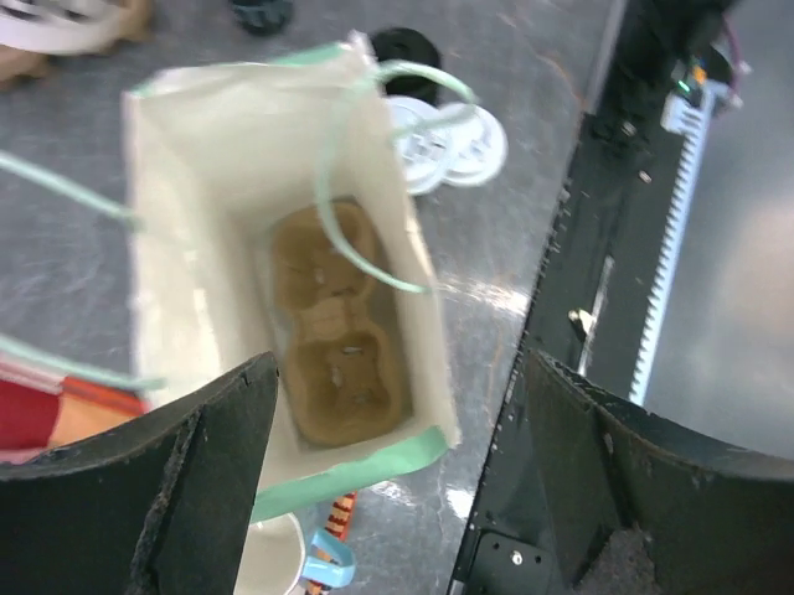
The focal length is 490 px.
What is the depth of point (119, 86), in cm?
52.1
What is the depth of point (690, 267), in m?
0.49
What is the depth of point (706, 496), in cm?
5.9
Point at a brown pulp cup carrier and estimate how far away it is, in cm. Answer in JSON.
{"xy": [349, 399], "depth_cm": 46.1}
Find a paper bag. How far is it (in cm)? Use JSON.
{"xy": [225, 139], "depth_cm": 30.0}
